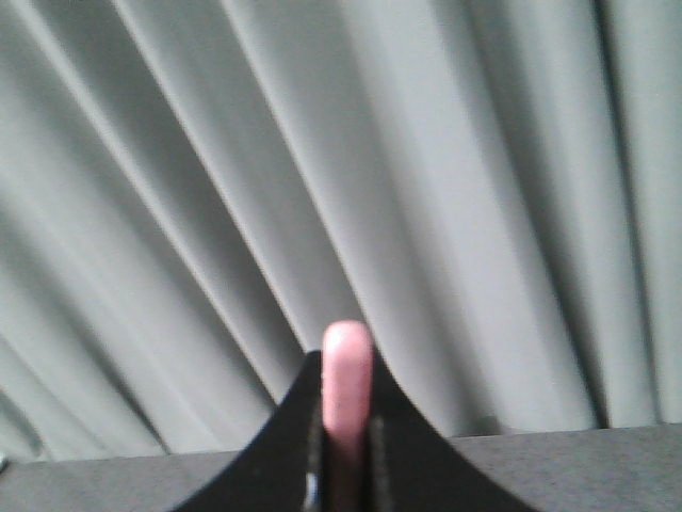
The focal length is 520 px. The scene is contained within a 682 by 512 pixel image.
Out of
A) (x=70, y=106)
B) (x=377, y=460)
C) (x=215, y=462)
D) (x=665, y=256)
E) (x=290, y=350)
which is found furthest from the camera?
(x=215, y=462)

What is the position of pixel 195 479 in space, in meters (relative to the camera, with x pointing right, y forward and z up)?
(-0.178, 0.662, -0.295)

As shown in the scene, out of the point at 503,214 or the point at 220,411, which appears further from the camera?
the point at 220,411

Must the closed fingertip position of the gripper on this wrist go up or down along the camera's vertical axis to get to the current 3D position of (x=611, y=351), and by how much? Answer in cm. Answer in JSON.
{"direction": "down", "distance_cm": 6.4}

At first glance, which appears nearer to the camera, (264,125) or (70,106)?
(264,125)

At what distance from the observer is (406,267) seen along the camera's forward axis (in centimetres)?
51.3

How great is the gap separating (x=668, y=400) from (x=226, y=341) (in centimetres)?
45.4

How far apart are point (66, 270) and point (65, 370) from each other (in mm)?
144

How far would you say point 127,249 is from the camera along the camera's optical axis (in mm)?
565

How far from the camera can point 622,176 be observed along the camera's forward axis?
0.409m

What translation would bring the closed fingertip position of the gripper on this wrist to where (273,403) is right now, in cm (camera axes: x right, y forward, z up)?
(-8.3, 53.7, -16.7)

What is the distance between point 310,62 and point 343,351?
0.383 m

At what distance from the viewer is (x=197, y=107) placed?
0.461 m

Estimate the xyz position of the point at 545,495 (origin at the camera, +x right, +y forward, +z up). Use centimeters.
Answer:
(18.4, 46.9, -22.3)

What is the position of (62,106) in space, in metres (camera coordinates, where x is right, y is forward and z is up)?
(-0.266, 0.510, 0.132)

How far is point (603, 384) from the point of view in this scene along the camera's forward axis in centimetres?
50.2

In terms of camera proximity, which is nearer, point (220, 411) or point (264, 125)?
point (264, 125)

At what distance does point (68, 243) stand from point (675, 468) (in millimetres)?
617

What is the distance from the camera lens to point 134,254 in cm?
56.8

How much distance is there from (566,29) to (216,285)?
395 mm

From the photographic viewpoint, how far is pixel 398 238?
1.645 feet

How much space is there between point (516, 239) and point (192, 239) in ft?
1.023

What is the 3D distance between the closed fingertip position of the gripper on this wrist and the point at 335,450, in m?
0.033

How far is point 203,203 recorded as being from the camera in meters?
0.538

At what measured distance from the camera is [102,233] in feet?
1.825

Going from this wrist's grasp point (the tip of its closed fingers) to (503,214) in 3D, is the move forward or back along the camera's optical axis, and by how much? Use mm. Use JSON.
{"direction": "forward", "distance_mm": 314}

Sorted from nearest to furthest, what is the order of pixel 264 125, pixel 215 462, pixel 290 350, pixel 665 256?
pixel 665 256 < pixel 264 125 < pixel 290 350 < pixel 215 462
